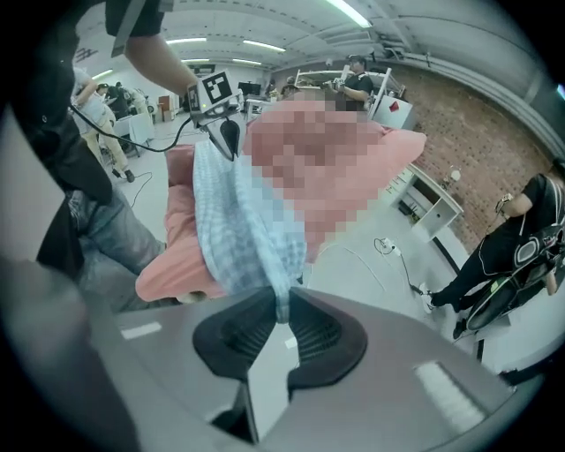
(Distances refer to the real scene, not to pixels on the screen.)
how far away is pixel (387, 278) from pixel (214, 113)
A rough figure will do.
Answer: around 1.41 m
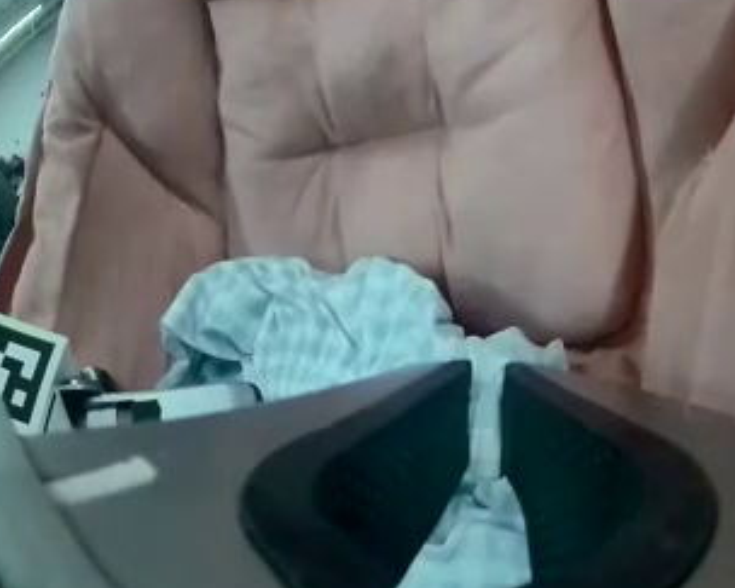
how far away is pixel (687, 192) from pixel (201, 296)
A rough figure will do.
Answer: around 0.33 m
